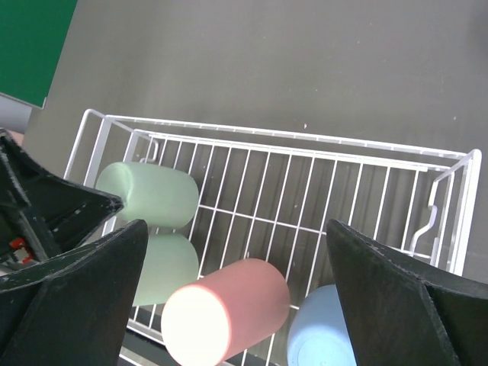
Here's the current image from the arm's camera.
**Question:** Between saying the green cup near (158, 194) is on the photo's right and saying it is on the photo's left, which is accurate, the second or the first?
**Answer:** the second

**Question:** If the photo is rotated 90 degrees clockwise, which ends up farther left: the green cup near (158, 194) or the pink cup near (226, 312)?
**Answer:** the pink cup

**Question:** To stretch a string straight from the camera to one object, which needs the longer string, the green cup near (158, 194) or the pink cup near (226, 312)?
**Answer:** the green cup

